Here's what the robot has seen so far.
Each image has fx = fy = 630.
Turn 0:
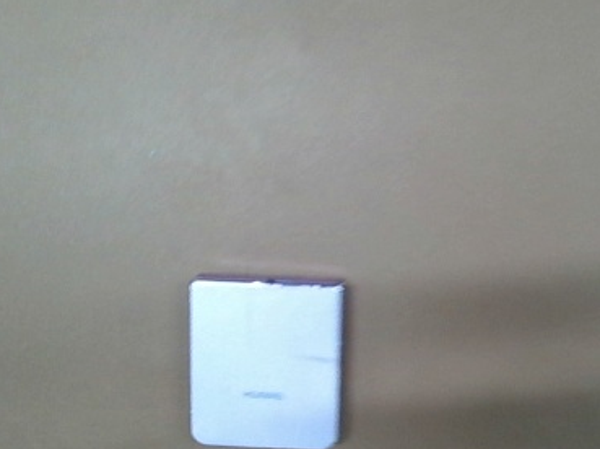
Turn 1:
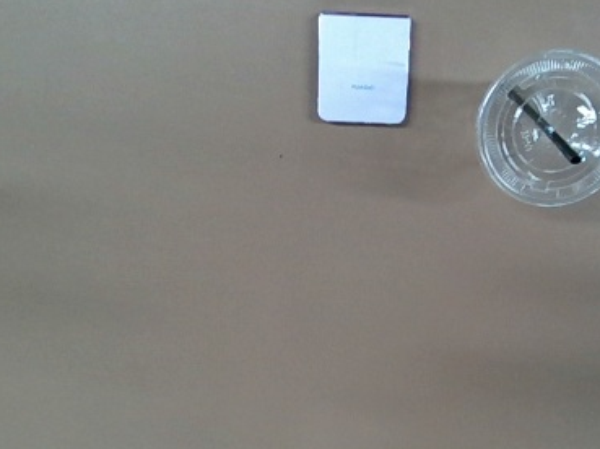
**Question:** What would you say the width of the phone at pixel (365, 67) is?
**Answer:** roughly 7.7 cm

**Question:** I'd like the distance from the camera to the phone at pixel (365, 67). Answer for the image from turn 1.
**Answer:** Approximately 52.0 cm.

